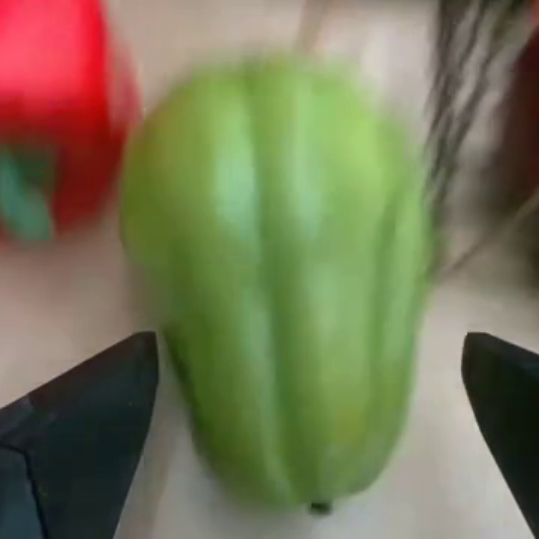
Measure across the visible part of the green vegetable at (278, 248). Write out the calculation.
True size ≈ 8.8 cm
Edge pixels: (257, 56), (307, 504)
Apparent size = √((307 - 257)² + (504 - 56)²) = 451 px
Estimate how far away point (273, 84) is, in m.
0.092
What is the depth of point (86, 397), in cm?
7.2
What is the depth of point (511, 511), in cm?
11.6
